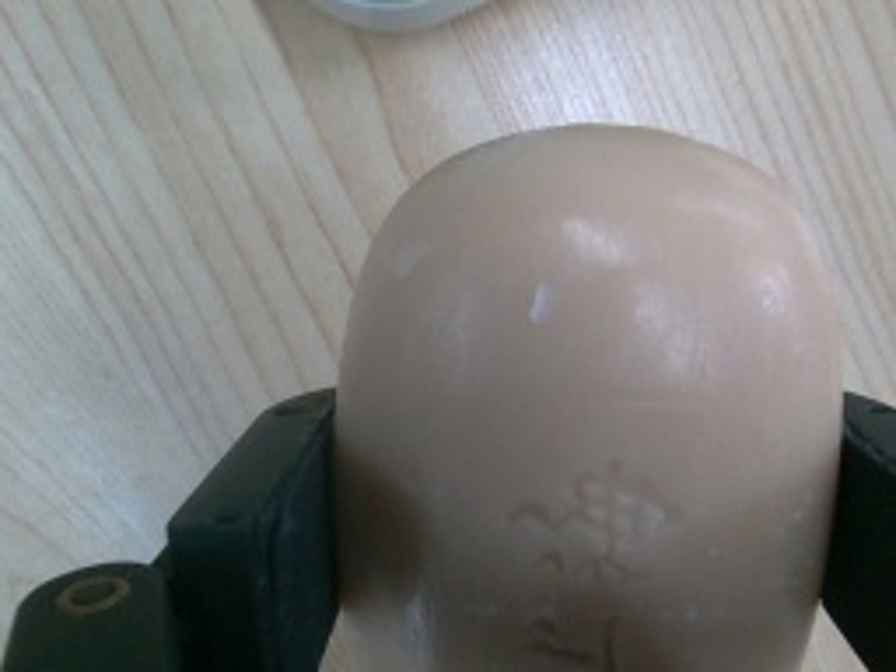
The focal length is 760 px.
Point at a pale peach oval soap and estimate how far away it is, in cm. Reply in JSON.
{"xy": [589, 390], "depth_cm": 7.3}
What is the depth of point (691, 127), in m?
0.147
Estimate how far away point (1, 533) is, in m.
0.155
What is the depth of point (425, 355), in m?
0.076
